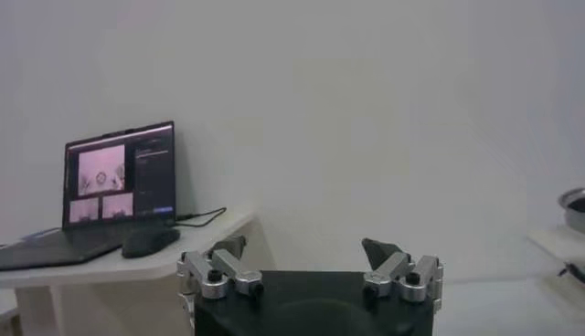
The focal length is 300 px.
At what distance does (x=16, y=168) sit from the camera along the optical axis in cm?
92.0

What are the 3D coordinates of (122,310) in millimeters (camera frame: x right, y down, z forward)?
(-485, 399, 839)

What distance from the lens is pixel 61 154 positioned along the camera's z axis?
0.879 m

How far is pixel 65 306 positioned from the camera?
879mm

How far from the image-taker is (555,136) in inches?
22.91

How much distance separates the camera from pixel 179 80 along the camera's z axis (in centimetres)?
77.5

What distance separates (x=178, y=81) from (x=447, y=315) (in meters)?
0.788

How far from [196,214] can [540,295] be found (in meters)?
0.733

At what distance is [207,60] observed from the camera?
753 mm

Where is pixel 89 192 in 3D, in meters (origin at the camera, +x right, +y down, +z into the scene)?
(-0.551, 0.062, 0.801)

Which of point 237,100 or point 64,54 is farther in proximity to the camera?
point 64,54

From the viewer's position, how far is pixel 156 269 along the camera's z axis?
414 mm

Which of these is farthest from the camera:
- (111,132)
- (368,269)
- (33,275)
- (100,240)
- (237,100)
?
(111,132)

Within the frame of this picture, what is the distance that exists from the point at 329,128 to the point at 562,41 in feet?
1.559

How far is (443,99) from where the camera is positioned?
2.056ft

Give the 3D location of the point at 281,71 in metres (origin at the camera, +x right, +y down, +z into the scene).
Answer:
(-0.028, -0.230, 0.708)

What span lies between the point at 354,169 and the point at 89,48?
807 mm

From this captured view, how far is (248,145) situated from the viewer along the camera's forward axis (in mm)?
736

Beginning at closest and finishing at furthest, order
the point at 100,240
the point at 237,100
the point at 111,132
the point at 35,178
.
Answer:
the point at 100,240 → the point at 237,100 → the point at 111,132 → the point at 35,178

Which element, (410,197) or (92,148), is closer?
(410,197)

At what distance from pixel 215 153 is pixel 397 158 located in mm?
436

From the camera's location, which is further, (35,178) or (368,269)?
(35,178)

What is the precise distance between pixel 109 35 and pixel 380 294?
0.971m
